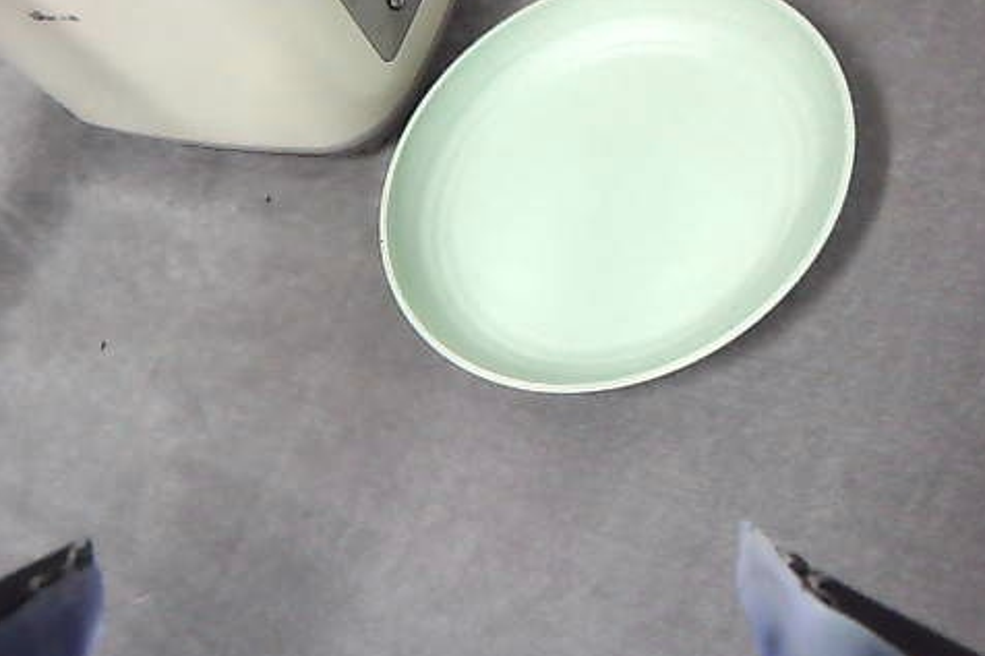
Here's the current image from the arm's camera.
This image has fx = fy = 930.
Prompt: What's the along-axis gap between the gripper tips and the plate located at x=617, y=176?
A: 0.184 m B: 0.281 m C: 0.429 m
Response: B: 0.281 m

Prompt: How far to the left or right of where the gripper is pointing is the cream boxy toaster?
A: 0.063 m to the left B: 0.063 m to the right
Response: A: 0.063 m to the left

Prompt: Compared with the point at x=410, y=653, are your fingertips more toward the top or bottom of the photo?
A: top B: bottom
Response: A: top

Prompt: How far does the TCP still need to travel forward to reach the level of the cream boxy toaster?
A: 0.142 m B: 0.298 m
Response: B: 0.298 m

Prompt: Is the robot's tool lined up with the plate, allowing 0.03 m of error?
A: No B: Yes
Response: A: No

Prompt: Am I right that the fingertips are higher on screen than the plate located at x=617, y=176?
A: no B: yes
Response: A: no

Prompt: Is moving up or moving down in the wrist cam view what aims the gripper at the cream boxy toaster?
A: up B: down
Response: A: up

